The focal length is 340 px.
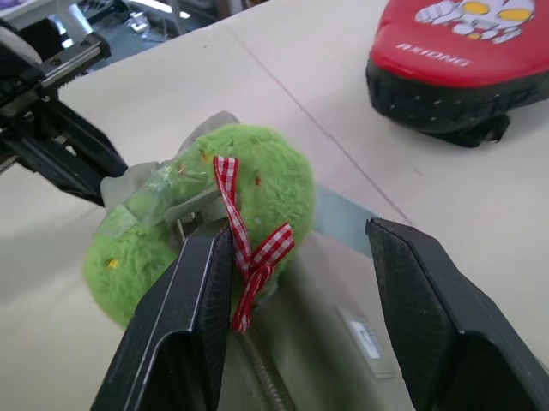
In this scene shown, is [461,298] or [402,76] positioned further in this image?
[402,76]

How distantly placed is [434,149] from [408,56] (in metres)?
0.09

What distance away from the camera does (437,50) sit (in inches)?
12.04

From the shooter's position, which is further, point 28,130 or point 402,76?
point 402,76

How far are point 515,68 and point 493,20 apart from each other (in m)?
0.07

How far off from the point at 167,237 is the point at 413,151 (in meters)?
0.29

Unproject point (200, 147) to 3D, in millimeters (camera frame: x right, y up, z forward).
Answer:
(-24, 20, 117)

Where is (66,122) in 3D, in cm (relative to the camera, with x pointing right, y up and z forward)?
(-11.1, 4.5, 18.2)

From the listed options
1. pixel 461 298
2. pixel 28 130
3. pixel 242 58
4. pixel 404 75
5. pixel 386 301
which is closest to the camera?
pixel 461 298

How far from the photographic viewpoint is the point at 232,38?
536 millimetres

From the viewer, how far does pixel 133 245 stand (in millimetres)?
107

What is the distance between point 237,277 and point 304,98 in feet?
1.17

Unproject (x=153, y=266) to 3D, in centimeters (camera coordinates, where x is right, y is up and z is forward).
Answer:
(-3.7, -1.9, 10.6)

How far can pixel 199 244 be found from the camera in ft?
0.27

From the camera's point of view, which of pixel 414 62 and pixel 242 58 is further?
pixel 242 58

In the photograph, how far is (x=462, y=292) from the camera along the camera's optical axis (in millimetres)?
63

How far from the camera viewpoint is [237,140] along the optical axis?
0.371 feet

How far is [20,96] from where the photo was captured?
0.18 metres

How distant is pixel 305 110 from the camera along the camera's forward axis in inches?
15.92

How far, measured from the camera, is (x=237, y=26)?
0.56m

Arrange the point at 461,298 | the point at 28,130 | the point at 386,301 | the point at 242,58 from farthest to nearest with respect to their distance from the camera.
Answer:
the point at 242,58
the point at 28,130
the point at 386,301
the point at 461,298

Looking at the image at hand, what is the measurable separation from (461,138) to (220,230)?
31.2 cm

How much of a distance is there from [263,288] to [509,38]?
1.102ft
